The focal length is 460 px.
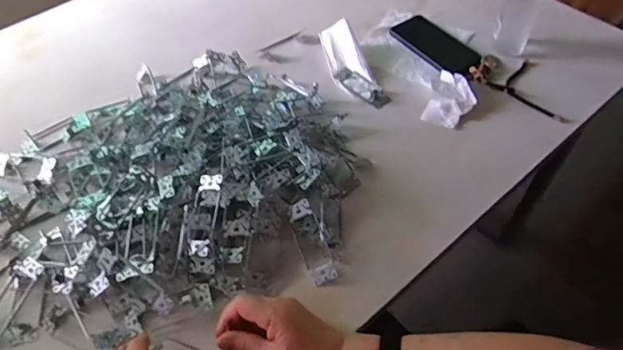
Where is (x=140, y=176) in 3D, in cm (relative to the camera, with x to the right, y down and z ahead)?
(-22.5, 0.3, 61.0)

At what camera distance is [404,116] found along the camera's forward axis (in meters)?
0.739

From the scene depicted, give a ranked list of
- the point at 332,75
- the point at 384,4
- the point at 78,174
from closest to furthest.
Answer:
the point at 78,174, the point at 332,75, the point at 384,4

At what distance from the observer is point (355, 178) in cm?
65.0

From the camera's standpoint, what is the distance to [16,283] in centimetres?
58.4

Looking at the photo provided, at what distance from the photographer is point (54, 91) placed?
83.8 cm

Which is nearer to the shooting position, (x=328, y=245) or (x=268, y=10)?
(x=328, y=245)

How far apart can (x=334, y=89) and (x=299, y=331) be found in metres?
0.432

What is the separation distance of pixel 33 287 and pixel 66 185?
0.520 feet

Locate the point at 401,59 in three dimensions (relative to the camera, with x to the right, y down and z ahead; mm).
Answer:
(157, -204, 816)

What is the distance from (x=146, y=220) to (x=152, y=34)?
0.490 m

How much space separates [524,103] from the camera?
0.734m

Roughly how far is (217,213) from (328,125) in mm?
230

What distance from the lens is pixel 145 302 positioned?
55.9 centimetres

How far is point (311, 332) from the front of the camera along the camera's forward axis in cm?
48.1

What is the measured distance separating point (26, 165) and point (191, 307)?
370mm

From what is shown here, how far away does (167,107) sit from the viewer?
0.736m

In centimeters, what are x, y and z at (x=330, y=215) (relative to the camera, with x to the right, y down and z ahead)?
(2.5, 5.3, 61.1)

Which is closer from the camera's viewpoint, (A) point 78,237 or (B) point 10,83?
(A) point 78,237

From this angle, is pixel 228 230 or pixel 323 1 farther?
pixel 323 1

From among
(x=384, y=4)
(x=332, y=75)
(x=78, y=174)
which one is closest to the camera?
(x=78, y=174)

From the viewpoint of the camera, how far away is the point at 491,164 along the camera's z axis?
72.1cm

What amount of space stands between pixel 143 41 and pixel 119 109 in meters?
0.215
